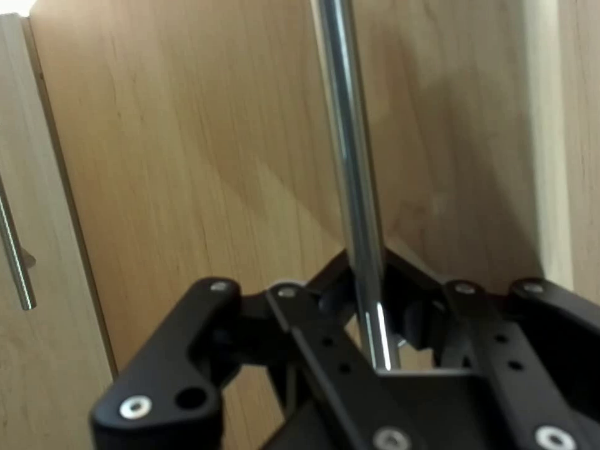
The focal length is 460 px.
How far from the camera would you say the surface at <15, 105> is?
39.2 centimeters

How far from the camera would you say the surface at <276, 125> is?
43.3 centimeters

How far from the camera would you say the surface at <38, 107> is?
39.6 centimeters

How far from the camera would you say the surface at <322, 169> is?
44.4 centimeters

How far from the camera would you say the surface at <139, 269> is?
43.6 centimeters

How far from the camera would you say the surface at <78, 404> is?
44.1 centimeters

